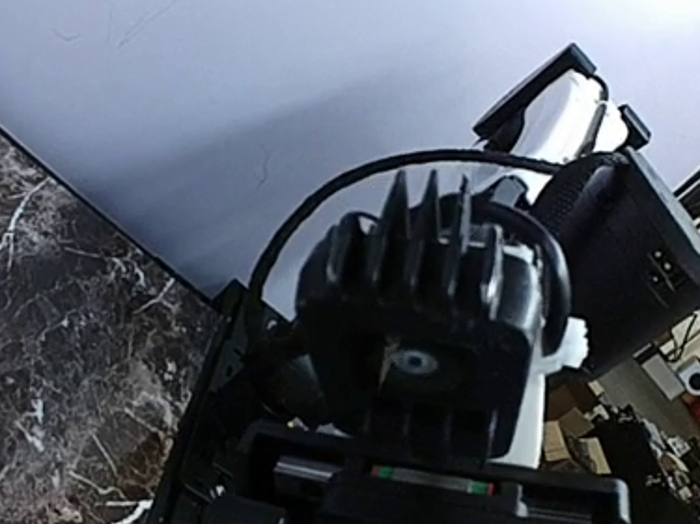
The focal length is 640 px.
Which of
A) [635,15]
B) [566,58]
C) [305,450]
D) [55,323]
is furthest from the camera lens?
[635,15]

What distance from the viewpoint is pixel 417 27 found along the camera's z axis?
60.2 centimetres

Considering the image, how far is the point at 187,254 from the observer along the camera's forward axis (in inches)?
28.44

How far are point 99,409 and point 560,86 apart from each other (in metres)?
0.420

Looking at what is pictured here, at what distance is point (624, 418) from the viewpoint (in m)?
3.450

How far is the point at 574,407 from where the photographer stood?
3619mm

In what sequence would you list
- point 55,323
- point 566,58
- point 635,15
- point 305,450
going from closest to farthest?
point 305,450 < point 566,58 < point 55,323 < point 635,15

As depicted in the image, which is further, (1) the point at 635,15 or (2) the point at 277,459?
(1) the point at 635,15

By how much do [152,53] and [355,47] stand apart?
0.211 meters

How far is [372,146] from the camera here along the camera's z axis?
2.168 ft

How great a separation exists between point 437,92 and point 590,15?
179mm

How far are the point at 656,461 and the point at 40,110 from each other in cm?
340.8

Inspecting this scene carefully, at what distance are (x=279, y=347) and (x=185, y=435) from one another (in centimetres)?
11.9

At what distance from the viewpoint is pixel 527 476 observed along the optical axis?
0.478 feet

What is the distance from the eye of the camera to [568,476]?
0.147 m

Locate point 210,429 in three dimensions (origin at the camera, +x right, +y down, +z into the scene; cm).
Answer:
(-12.0, 14.4, 53.0)

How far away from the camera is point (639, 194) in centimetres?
17.9

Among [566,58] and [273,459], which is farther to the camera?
[566,58]

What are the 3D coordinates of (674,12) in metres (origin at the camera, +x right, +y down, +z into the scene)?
(0.340, -0.260, 0.576)

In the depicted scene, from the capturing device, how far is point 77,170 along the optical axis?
26.67 inches

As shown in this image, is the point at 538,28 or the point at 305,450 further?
the point at 538,28

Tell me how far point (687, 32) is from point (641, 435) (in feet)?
10.659

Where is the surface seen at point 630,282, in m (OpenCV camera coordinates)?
(0.085, 0.006, 0.182)
